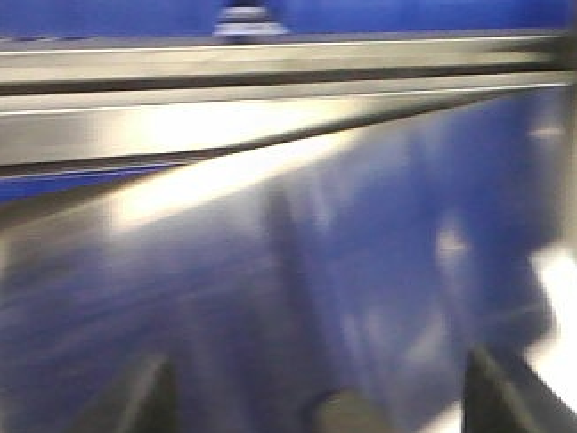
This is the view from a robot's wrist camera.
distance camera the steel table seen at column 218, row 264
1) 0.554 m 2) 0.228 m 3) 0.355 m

1)

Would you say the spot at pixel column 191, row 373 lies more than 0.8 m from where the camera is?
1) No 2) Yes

1)

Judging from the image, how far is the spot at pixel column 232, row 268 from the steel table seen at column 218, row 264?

0.010 m.

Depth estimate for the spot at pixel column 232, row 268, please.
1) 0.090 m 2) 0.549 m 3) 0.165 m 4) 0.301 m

2)

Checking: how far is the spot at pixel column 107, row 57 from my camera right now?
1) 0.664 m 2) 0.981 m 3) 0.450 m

1)

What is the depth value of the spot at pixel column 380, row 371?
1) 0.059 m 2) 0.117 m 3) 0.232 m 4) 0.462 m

4)

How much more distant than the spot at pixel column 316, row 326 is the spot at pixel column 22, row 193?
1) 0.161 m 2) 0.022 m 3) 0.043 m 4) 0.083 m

1)

